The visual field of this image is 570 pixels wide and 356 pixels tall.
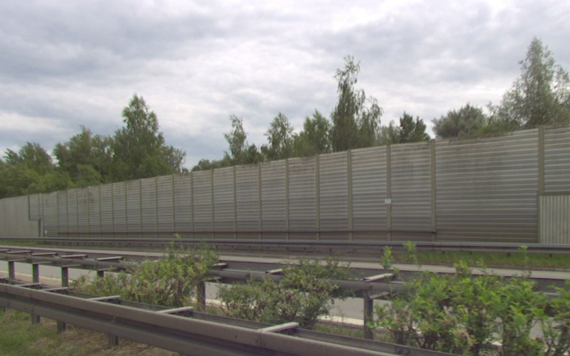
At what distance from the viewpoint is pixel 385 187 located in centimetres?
2142

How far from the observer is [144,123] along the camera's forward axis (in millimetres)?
53117

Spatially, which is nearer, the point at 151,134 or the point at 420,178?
the point at 420,178

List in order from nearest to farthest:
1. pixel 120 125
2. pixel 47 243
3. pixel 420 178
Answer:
pixel 420 178, pixel 47 243, pixel 120 125

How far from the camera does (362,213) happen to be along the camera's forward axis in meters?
22.1

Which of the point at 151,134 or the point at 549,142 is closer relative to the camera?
the point at 549,142

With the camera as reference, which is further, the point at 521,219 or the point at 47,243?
the point at 47,243

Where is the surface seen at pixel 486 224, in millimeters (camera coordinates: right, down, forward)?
(7335, 1650, 18484)

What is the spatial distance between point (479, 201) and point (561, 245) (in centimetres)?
316

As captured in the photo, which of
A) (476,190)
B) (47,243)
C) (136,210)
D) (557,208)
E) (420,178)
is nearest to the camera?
(557,208)

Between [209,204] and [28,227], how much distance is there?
29.7 meters

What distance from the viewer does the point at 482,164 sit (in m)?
18.7

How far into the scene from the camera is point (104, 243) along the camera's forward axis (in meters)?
36.1

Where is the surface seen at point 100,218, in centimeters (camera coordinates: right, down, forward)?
(-1375, 299, 3946)

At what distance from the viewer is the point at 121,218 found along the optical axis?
37101 millimetres

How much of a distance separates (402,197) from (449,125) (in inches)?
2224

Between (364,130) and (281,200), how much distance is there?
17.3 m

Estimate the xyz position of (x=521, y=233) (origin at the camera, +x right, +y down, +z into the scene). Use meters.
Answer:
(8.23, 1.86, 17.64)

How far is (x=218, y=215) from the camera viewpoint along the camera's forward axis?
1155 inches

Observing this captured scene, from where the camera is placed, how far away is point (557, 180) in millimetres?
16966

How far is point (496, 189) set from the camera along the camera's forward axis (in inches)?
721

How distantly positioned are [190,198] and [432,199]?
52.2ft

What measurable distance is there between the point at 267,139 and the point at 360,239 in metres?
38.4
